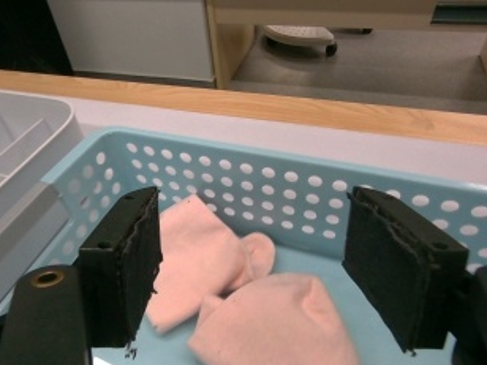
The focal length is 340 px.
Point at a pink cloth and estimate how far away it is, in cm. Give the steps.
Location: (269, 334)
Edges: (196, 326), (342, 326)
Span in the image = 342 - 196 = 146 px
Physical span ≈ 8.1 cm
Distance = focal length * physical span / span in the image = 340 * 8.1 / 146 = 18.9 cm
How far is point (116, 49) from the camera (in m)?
1.545
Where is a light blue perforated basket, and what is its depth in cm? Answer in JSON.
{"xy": [272, 191], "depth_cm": 23.2}
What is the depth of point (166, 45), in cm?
146.1
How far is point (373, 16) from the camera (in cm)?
117.3
